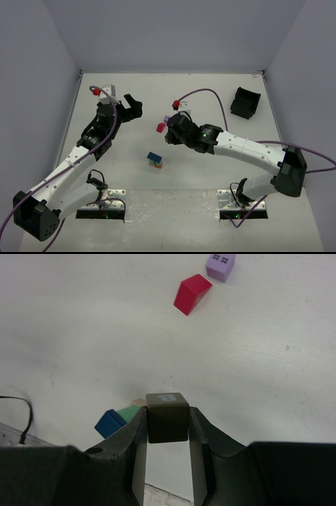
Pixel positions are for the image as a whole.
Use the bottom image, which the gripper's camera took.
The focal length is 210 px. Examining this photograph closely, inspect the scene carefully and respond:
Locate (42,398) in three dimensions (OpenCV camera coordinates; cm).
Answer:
(-24.8, 2.9, 39.1)

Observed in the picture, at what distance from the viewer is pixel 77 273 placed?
0.357 meters

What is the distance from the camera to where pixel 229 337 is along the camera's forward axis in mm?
297

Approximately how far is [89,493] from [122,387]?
0.995 ft

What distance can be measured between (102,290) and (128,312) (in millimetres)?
62

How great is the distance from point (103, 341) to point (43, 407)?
18.0 centimetres

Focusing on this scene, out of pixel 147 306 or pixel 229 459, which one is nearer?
pixel 229 459

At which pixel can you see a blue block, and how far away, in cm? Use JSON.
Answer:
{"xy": [109, 423], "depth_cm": 24.0}

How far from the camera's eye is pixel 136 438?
3.75 inches

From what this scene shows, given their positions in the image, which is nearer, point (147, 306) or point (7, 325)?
point (147, 306)

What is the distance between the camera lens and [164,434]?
143mm

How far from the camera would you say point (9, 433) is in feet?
1.338

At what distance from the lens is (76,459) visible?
0.133 feet

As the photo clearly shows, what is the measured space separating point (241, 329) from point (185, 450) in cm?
20.1

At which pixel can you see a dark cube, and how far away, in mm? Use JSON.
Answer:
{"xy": [167, 412], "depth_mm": 141}

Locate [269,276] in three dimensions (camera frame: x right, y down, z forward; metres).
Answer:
(0.133, -0.147, 0.279)

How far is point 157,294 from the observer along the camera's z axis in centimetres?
32.2

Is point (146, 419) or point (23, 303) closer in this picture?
point (146, 419)

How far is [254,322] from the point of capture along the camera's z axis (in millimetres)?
287

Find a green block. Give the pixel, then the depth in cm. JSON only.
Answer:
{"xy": [129, 412], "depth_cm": 27.2}
